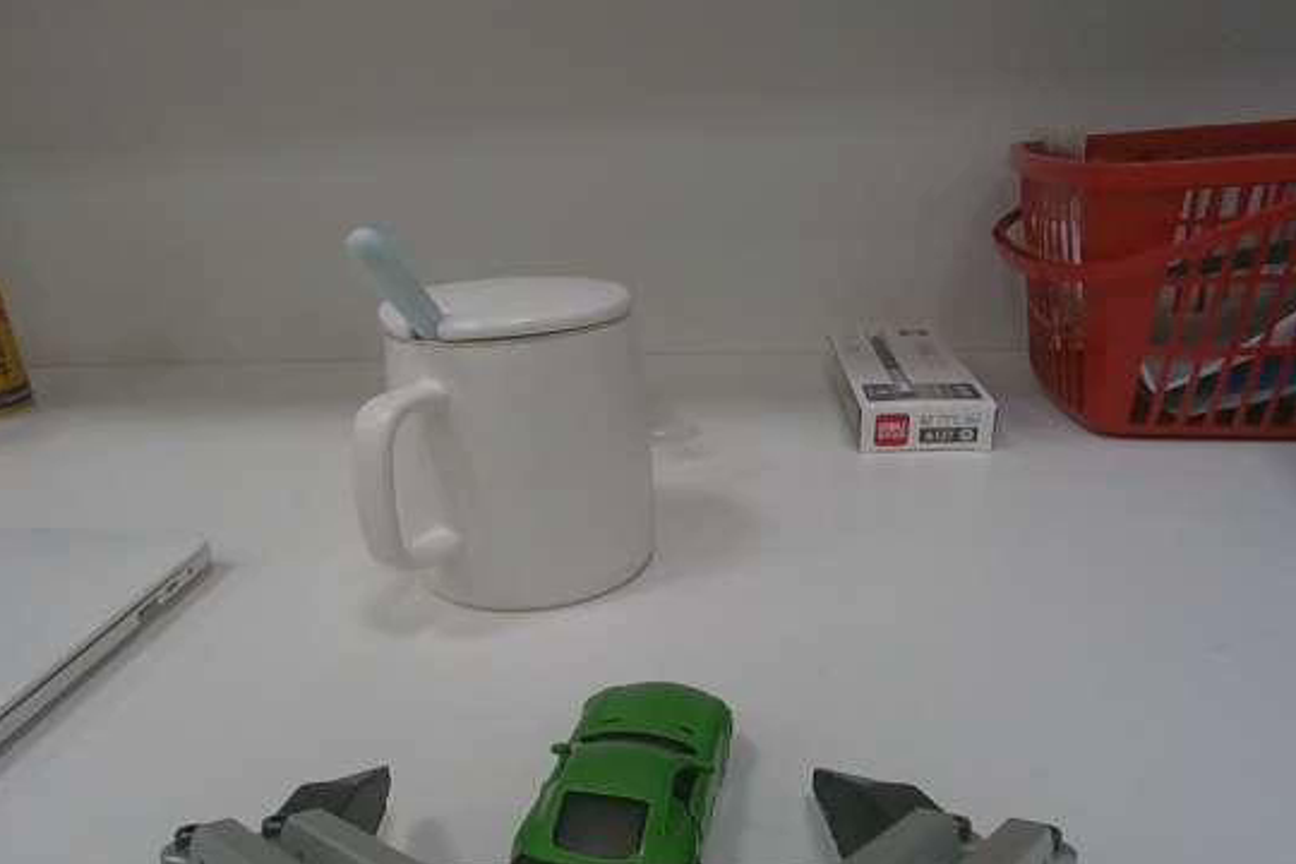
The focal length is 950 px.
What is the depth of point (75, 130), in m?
0.635
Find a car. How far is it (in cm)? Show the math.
Position in the image: (627, 771)
Edges: (556, 764), (714, 803)
Span in the image = √((714 − 556)² + (803 − 764)²) = 163 px
Actual span ≈ 3.6 cm
Depth = focal length × actual span ÷ span in the image = 950 × 3.6 ÷ 163 = 21.0 cm
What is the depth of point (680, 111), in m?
0.545
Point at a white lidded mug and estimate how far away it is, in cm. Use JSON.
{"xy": [514, 440], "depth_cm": 29.1}
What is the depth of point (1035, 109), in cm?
50.4
